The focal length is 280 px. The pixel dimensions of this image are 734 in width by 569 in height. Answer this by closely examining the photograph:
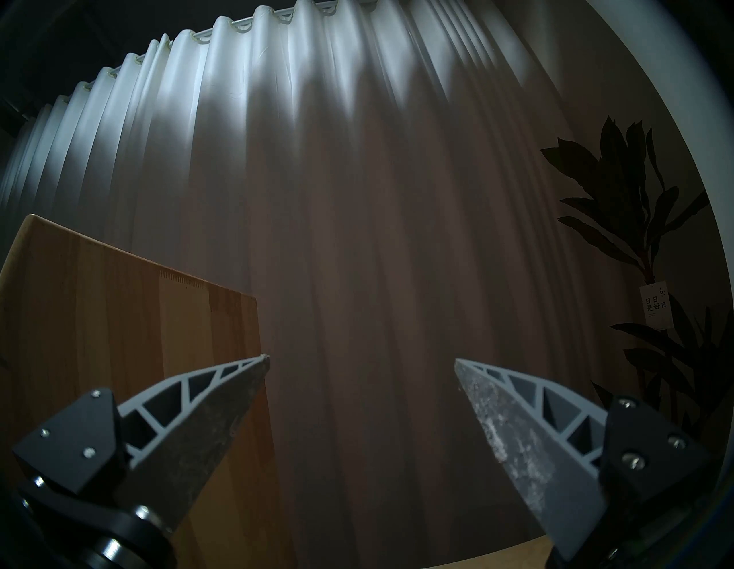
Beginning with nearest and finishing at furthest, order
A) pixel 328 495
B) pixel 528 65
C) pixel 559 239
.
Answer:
1. pixel 328 495
2. pixel 559 239
3. pixel 528 65

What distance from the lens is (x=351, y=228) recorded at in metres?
0.928

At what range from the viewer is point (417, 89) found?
1017 millimetres

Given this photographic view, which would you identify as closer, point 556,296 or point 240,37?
point 556,296

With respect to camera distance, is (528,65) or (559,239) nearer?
(559,239)

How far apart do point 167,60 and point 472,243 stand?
5.591ft

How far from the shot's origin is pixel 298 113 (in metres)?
1.046

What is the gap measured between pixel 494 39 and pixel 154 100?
5.353 ft

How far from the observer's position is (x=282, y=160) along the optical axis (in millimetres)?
1011

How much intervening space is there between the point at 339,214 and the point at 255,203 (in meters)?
0.304

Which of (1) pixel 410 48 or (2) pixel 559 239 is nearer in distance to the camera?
(2) pixel 559 239

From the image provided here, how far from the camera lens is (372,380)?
0.815m

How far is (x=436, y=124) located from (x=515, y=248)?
0.534 metres

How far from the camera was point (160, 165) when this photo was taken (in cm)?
100.5

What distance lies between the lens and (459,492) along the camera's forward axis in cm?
73.6

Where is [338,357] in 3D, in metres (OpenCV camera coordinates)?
(-0.074, 0.225, 0.828)

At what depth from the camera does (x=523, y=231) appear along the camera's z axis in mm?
890

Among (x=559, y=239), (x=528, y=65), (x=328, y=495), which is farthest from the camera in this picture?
(x=528, y=65)

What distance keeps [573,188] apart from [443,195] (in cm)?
51.1

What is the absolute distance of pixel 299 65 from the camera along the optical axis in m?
1.085

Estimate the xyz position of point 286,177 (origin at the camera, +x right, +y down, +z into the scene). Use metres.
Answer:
(-0.281, -0.384, 0.999)

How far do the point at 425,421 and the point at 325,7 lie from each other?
1.934m

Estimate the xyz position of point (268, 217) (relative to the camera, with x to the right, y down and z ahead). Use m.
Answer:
(-0.328, -0.225, 0.951)
